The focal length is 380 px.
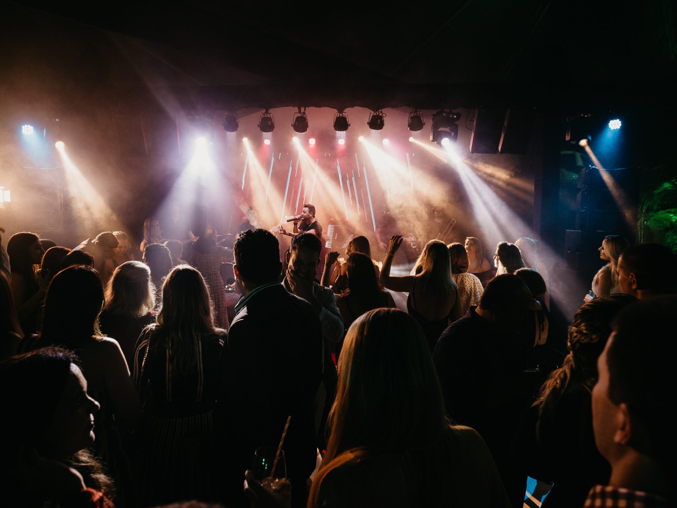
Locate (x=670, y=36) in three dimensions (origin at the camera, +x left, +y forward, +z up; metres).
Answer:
(-6.54, 7.60, 4.28)

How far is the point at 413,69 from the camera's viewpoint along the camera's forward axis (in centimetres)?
813

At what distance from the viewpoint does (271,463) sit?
1.07 metres

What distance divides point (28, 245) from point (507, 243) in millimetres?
4223

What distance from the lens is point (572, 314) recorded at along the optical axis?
6.34 m

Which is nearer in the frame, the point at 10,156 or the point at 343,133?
the point at 10,156

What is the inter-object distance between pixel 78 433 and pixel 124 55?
27.6ft

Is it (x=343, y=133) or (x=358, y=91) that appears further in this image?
(x=343, y=133)

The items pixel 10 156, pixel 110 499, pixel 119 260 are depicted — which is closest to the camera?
pixel 110 499

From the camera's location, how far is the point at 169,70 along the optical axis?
26.8ft

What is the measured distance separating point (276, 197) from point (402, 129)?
5.19 metres

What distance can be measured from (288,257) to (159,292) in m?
1.27

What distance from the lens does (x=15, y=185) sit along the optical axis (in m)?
7.23

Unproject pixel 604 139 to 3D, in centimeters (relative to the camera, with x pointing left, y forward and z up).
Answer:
(-618, 894, 268)

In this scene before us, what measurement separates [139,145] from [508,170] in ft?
31.0

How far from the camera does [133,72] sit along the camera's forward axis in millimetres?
7574

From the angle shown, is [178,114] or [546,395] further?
[178,114]

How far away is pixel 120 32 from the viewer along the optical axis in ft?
16.5

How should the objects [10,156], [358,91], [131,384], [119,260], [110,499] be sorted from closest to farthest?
[110,499]
[131,384]
[119,260]
[358,91]
[10,156]

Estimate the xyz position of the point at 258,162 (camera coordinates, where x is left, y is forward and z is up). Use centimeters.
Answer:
(296, 1384, 340)

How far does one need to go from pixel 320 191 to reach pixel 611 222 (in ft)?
31.6

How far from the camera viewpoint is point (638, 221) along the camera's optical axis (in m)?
8.29

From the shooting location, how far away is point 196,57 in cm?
760
